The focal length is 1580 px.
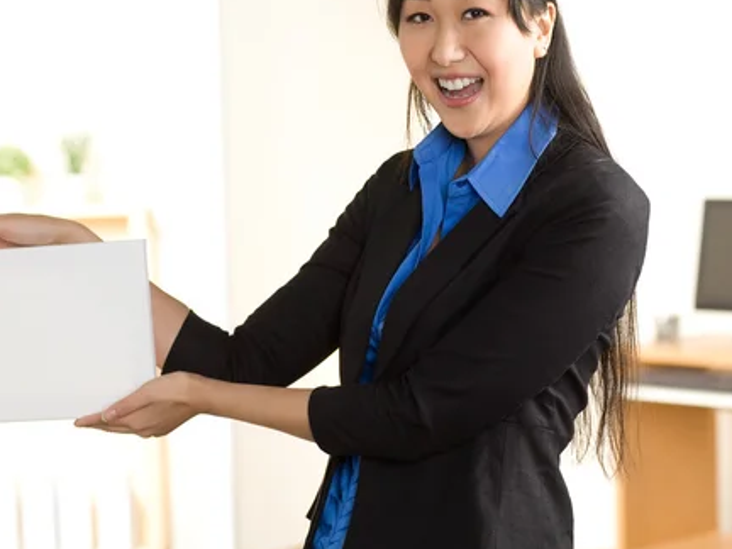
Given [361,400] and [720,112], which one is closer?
[361,400]

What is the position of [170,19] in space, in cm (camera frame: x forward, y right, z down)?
(511, -63, -83)

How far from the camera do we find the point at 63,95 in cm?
520

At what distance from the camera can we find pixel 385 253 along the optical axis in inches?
71.8

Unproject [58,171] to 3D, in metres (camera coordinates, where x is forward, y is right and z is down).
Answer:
(5.23, -1.02, -0.34)

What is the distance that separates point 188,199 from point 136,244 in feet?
11.1

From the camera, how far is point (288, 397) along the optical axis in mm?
1751

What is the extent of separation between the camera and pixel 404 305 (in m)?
1.73

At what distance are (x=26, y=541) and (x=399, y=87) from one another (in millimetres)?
2081

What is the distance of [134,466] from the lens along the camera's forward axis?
529cm

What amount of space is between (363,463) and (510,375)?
0.20 m

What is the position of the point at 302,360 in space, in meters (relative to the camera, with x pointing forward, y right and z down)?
(1.98, -0.08, 0.11)

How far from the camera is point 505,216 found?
1741 mm

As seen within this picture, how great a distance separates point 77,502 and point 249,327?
3201mm

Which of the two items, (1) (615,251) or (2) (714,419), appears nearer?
(1) (615,251)

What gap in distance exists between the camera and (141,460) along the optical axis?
16.9 feet

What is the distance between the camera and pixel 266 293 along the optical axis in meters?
5.35

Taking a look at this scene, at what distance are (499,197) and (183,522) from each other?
3.73 meters

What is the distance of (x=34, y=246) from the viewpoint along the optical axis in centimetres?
192

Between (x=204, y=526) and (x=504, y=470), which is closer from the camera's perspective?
(x=504, y=470)

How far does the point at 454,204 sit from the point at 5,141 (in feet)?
12.0
